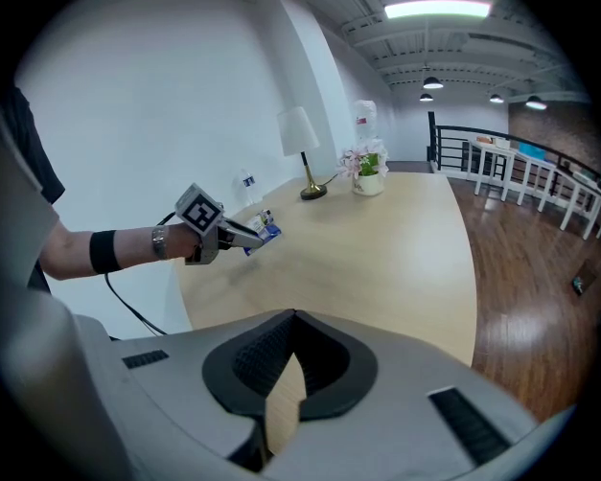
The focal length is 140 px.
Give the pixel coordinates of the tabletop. (398,254)
